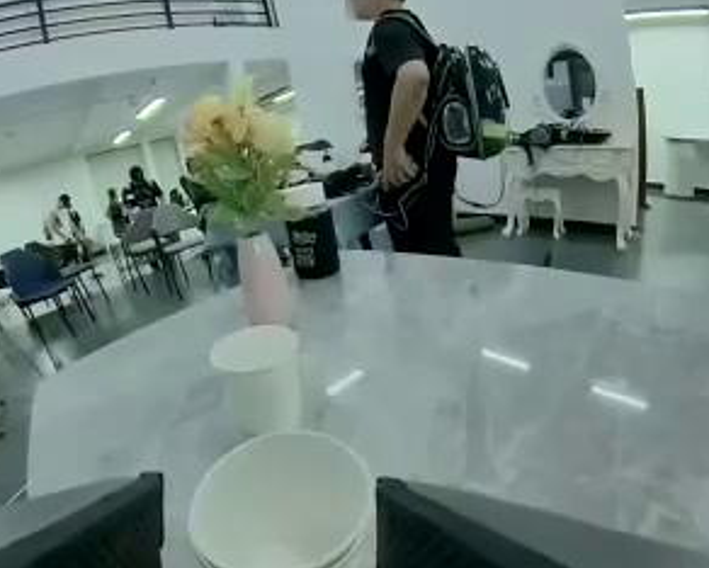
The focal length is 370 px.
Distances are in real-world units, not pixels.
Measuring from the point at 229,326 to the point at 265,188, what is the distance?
0.671ft

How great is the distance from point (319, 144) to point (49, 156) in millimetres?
3714

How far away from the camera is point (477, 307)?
46.2cm

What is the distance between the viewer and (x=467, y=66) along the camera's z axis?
1171 mm

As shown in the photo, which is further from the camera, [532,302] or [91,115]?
[91,115]

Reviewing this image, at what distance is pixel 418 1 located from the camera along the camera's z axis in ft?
10.230

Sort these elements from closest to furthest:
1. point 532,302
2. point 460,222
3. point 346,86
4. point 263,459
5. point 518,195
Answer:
point 263,459
point 532,302
point 518,195
point 460,222
point 346,86

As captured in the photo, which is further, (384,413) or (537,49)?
(537,49)

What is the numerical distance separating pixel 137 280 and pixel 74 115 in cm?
231.6

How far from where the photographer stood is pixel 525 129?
9.900 ft

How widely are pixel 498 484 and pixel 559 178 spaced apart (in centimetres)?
322.8

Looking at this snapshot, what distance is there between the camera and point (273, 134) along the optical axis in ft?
1.333

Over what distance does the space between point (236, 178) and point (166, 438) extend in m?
0.286

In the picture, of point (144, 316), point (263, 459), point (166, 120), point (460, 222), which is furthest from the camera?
point (166, 120)

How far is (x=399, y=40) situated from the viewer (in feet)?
3.636

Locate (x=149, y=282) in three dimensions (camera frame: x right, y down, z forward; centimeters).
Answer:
(-215.2, -3.0, 346.4)

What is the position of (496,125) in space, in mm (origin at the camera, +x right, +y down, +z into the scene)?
(498, -537, 1222)

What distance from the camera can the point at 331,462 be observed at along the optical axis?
0.151 metres

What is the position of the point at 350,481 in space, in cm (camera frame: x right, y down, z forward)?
(0.1, 8.1, 14.0)

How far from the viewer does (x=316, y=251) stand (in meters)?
0.610

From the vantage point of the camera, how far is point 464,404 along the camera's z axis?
0.987 ft

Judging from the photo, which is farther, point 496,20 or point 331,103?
point 331,103

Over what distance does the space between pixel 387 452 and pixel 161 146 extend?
5.354m
